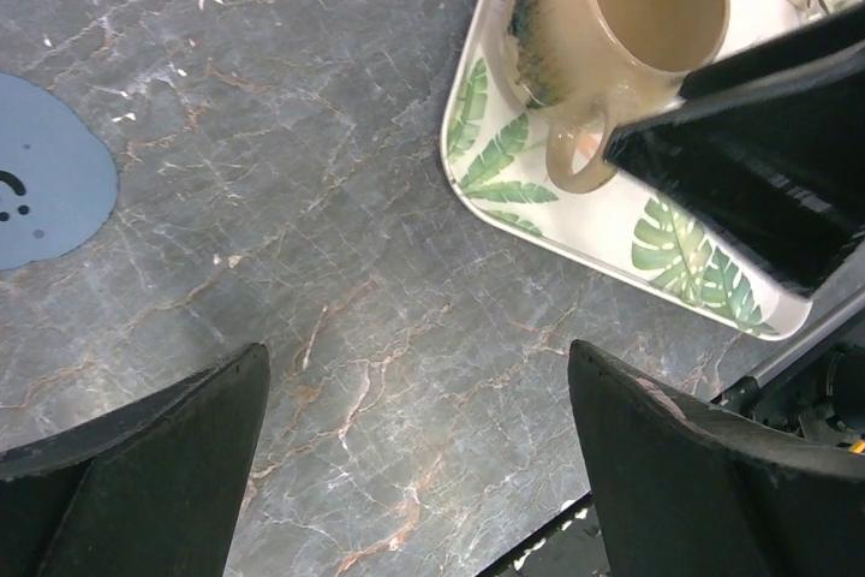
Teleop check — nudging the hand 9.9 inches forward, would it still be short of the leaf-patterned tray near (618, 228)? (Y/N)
N
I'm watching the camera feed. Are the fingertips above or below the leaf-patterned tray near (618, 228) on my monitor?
Below
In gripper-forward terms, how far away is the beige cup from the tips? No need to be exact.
About 6 inches
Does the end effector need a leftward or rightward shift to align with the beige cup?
Right
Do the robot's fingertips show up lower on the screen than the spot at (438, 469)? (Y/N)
N
